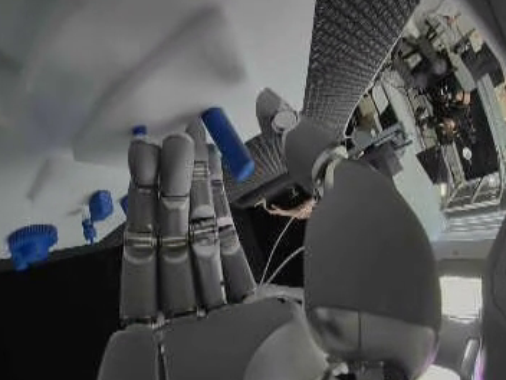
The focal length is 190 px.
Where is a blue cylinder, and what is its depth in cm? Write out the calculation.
Pixel: (237, 160)
Edge pixels: (211, 109), (247, 177)
Apparent span = √((247 - 211)² + (177 - 109)²) = 77 px
True span ≈ 4.7 cm
Distance = focal length · true span / apparent span = 190 · 4.7 / 77 = 11.6 cm
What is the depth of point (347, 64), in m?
0.18
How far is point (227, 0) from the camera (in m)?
0.07
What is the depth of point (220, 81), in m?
0.11
